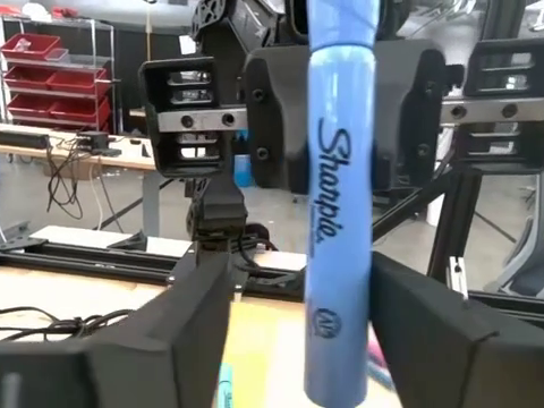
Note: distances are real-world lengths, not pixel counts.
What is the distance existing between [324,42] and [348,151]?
2.7 cm

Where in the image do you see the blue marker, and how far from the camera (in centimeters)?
(338, 193), 9.3 centimeters

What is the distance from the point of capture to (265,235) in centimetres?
77.8

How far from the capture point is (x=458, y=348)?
0.207 ft

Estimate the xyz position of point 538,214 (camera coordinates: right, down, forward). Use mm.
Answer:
(1017, 41, 1401)

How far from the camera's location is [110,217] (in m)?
2.803

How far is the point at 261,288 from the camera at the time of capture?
59.5 centimetres

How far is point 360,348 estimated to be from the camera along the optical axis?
3.85 inches

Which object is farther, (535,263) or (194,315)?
(535,263)

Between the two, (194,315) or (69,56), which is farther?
(69,56)

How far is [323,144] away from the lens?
0.093 meters

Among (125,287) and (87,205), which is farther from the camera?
(87,205)

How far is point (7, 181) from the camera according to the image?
141.38 inches

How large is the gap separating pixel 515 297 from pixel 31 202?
3683 millimetres

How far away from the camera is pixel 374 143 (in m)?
0.097

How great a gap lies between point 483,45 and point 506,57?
0.011 metres

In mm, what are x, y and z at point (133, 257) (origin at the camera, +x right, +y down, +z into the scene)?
(-247, 95, 645)
